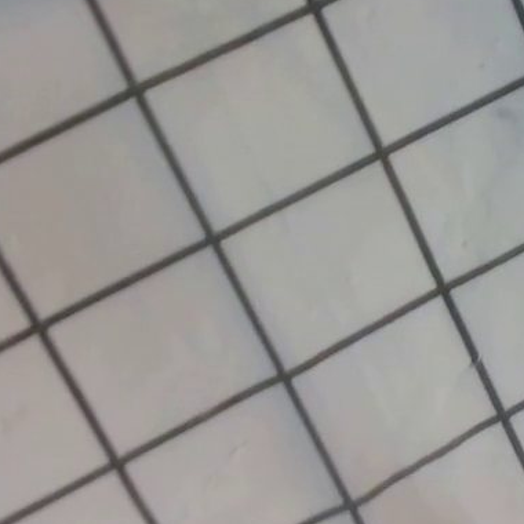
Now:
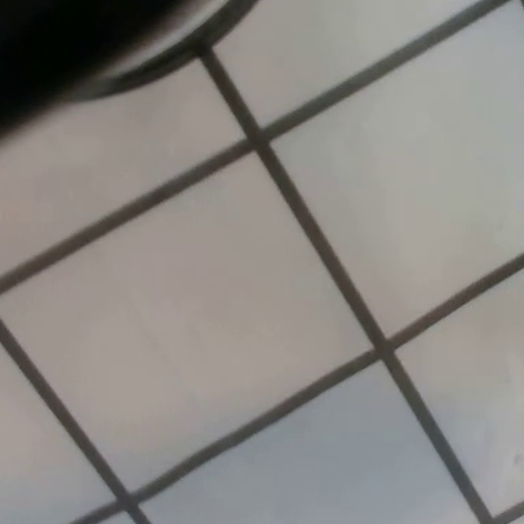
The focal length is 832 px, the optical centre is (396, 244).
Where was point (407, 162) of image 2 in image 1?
[407, 30]
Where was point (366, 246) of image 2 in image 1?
[377, 82]
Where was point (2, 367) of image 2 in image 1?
[145, 135]
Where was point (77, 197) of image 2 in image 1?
[202, 32]
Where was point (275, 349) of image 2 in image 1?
[314, 144]
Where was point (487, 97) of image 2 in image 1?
out of view
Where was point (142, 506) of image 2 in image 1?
[223, 238]
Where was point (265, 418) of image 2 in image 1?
[305, 189]
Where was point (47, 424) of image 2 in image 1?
[169, 175]
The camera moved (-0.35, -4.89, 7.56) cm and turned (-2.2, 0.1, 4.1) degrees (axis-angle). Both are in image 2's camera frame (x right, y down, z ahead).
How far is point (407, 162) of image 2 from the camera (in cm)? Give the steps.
Same point in image 1: (407, 30)
Lens distortion: small
Without the rotation = (407, 30) rotated by (2.2, -0.1, -4.1) degrees = (389, -5)
Shift in y = -5 - 162 = -167 px
Pixels from centre = -5 - 244 = -249 px
Depth = (focal length * move down - pixels from centre * move ahead) / shift = (832 * (-4.89) - (-249) * 7.56) / (-167) = (-4068.48 - (-1882.44)) / (-167) = -2186.04 / (-167) = 13.1 cm
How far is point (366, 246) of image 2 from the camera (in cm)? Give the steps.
Same point in image 1: (377, 82)
Lens distortion: small
Without the rotation = (377, 82) rotated by (2.2, -0.1, -4.1) degrees = (363, 50)
Shift in y = 50 - 246 = -196 px
Pixels from centre = 50 - 244 = -194 px
Depth = (focal length * move down - pixels from centre * move ahead) / shift = (832 * (-4.89) - (-194) * 7.56) / (-196) = (-4068.48 - (-1466.64)) / (-196) = -2601.84 / (-196) = 13.3 cm
